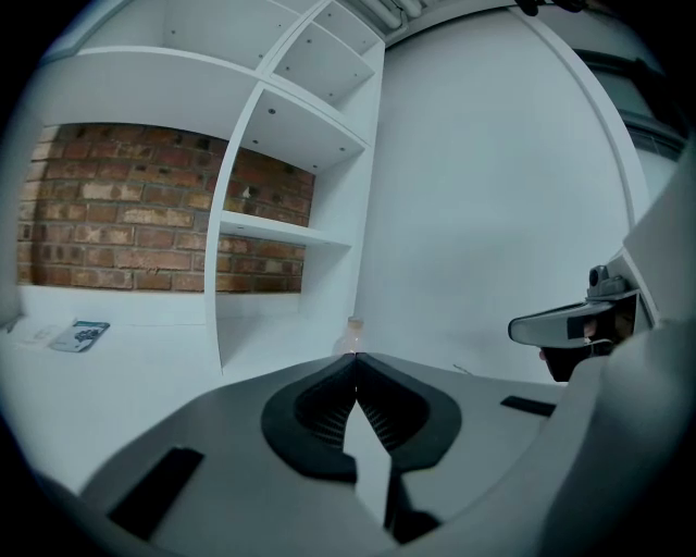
how far away is the point at (347,231) from the camera in this shot
Tell me briefly.
The point at (347,231) lies at roughly 377 millimeters from the camera.

how far away is the point at (359,284) from the camera in this shot
Tell me briefly.
The point at (359,284) lies at roughly 784 millimeters from the camera.

how far away is the point at (427,183) from the camera in this shot
Tell me briefly.
The point at (427,183) lies at roughly 547 millimeters from the camera.

how far away is the point at (330,297) from the camera in this shot
Tell me briefly.
The point at (330,297) lies at roughly 413 millimeters from the camera.

how far away is the point at (460,173) from the camera in this shot
Tell me briefly.
The point at (460,173) lies at roughly 457 millimeters from the camera.

